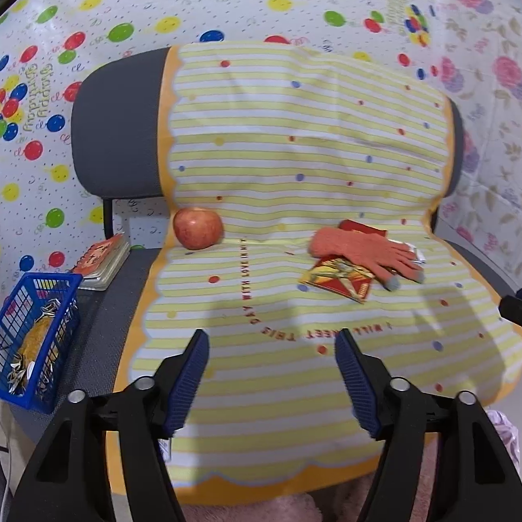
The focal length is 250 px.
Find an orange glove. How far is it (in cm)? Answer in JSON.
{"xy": [361, 249], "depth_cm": 36.4}
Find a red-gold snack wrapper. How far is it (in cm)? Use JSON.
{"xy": [335, 276], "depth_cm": 31.9}
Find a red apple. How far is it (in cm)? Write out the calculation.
Position in the image: (198, 228)
Edges: (198, 208), (198, 249)
Size in the image = 249 - 208 = 41 px
Real size: about 6.5 cm
Depth = focal length * real size / size in the image = 250 * 6.5 / 41 = 39.6 cm
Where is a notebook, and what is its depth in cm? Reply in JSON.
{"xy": [103, 259], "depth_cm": 29.9}
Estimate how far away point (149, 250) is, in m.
0.389
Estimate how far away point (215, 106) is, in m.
0.312
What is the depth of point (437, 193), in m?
0.446
